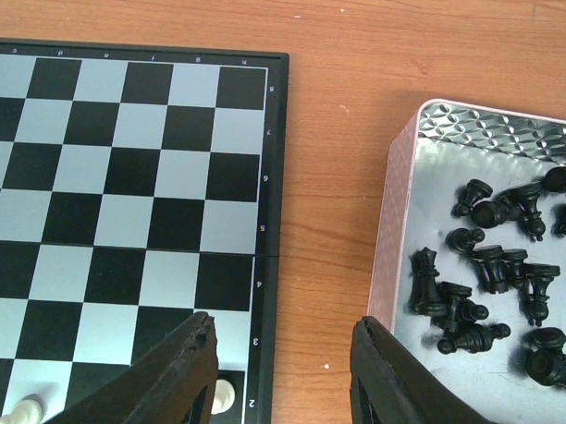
**Question:** please estimate depth for point x=468, y=292
**Answer:** 209 mm.

**Question:** Compute the depth of point x=561, y=130 in camera coordinates.
**Answer:** 211 mm.

**Question:** Estimate how far from the lens point x=39, y=411 is.
**Answer:** 190 mm.

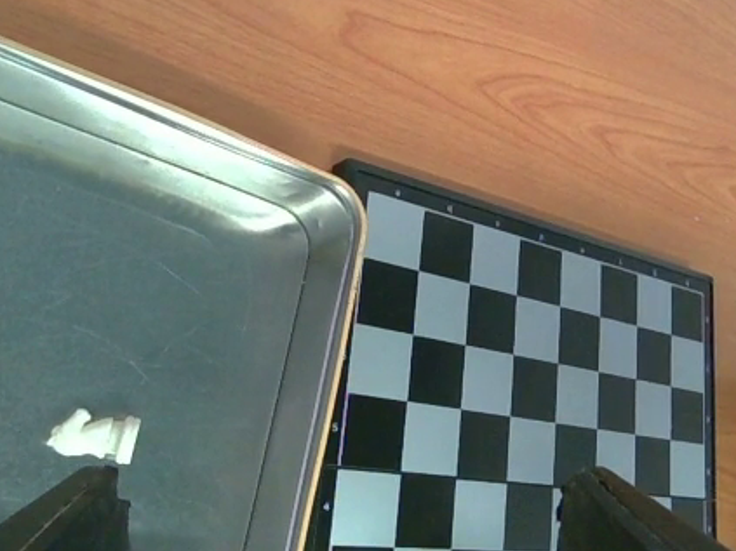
**Question:** please estimate depth for point x=66, y=167
**Answer:** 269 mm.

**Question:** Compute the depth of point x=216, y=372 in camera coordinates.
**Answer:** 287 mm.

**Question:** Estimate how far from the lens point x=366, y=152 is.
**Answer:** 349 mm.

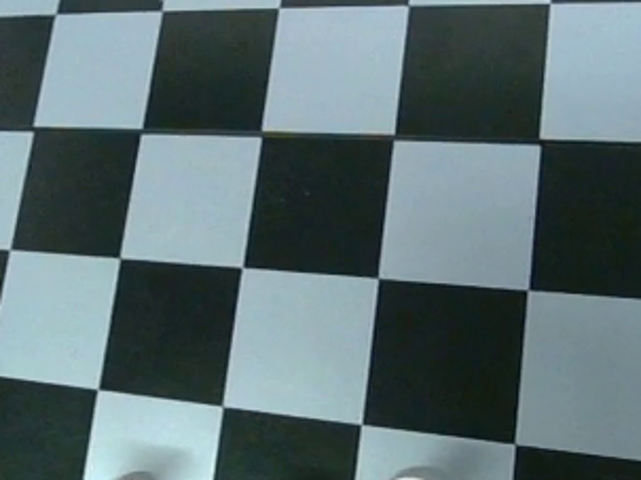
**Question:** please estimate depth for point x=49, y=28
**Answer:** 219 mm.

**Question:** Compute the depth of point x=102, y=168 in camera coordinates.
**Answer:** 205 mm.

**Question:** Estimate how far from the lens point x=206, y=195 is.
**Answer:** 195 mm.

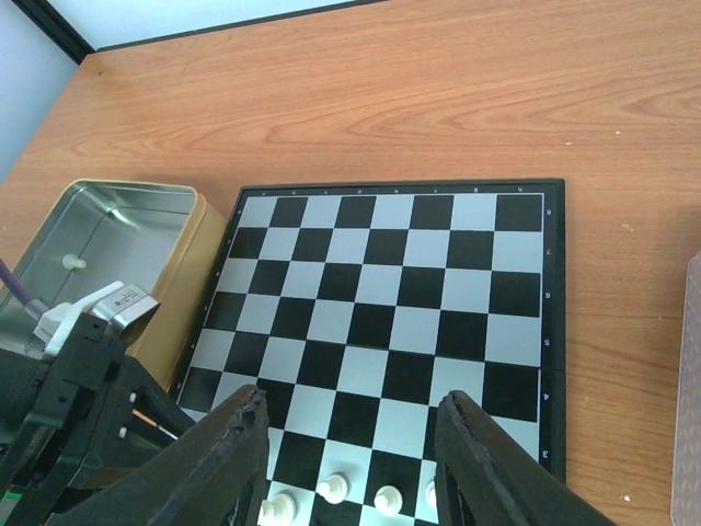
**Question:** please estimate depth for point x=268, y=58
**Answer:** 525 mm.

**Question:** Compute the depth of point x=282, y=122 in camera coordinates.
**Answer:** 462 mm.

**Question:** Estimate how far from the lens point x=282, y=48 is.
**Answer:** 526 mm.

